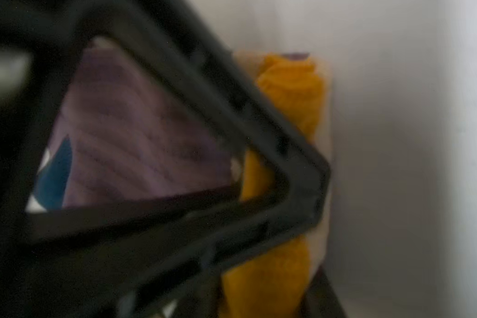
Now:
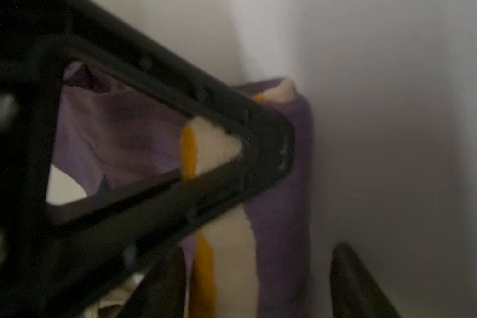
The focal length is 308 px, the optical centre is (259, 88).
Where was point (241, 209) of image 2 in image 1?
moved
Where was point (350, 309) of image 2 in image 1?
on the gripper
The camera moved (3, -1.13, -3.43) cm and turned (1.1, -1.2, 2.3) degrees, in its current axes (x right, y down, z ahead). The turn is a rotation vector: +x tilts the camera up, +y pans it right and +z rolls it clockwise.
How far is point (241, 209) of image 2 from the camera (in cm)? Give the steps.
Same point in image 1: it moved, so can't triangulate
Depth by eye ≈ 8.2 cm
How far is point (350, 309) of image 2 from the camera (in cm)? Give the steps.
Same point in image 1: it moves with the camera, so can't triangulate
Depth by eye ≈ 7.5 cm
